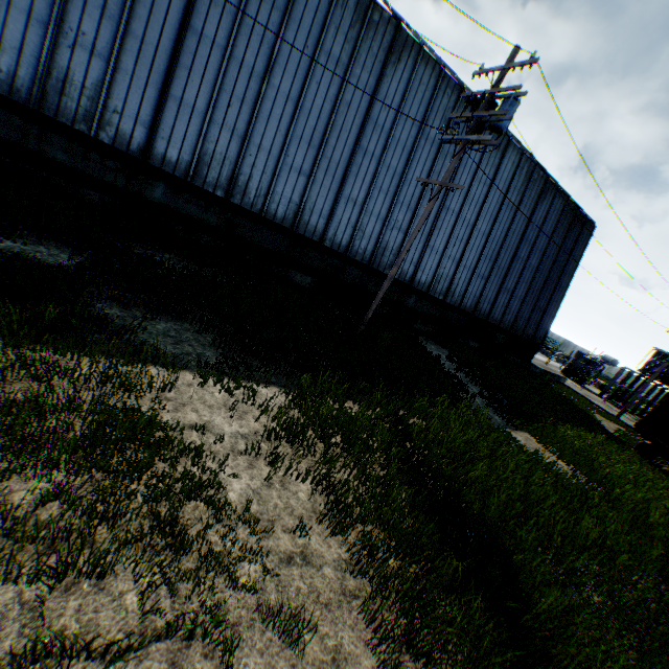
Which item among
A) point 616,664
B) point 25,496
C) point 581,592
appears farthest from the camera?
point 581,592

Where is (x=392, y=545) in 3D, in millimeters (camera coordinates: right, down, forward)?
(770, 2794, 4438)

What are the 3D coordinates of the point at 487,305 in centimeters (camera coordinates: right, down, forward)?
(991, -186, 2166)

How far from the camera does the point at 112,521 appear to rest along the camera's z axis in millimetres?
3260

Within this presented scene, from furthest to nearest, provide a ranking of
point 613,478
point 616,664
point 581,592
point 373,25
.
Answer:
point 373,25 > point 613,478 > point 581,592 > point 616,664

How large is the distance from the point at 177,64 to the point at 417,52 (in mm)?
10289

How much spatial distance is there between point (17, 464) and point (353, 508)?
3703 millimetres

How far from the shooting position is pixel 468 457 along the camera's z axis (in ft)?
24.6

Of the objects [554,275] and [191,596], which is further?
[554,275]

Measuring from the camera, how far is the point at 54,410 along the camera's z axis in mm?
3906

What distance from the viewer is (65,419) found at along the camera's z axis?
351 cm

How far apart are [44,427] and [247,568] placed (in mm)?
2524

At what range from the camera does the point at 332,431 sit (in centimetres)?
618

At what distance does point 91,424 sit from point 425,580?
4472mm

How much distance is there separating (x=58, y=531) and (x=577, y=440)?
16.0 m

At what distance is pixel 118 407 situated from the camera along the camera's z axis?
4.37m

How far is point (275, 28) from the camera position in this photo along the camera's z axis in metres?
12.1

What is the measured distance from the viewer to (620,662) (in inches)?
153

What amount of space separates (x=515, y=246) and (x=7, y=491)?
2444 centimetres

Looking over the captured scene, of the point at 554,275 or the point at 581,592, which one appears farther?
the point at 554,275

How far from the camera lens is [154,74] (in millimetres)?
10898

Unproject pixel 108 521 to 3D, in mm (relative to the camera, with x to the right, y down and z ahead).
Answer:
(-2126, 1753, 3143)

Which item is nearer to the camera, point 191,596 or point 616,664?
point 191,596
